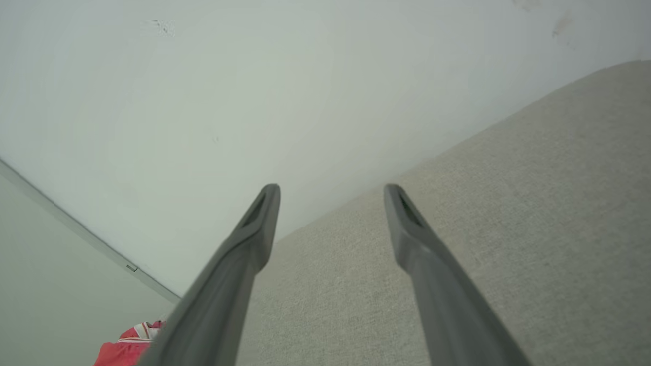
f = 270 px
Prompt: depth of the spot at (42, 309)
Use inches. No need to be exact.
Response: 30

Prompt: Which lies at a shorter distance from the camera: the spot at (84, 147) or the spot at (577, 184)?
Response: spot at (577, 184)

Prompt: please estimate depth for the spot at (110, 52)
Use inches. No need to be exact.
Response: 24

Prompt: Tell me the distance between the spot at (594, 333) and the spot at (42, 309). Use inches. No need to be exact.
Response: 48

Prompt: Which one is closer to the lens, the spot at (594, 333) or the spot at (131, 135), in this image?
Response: spot at (594, 333)

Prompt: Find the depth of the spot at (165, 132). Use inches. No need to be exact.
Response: 27

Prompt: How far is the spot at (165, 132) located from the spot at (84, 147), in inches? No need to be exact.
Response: 11

